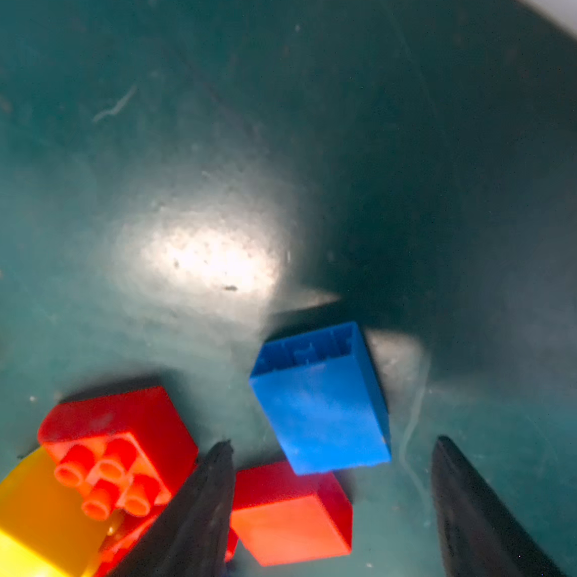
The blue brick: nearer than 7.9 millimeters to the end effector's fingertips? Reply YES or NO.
NO.
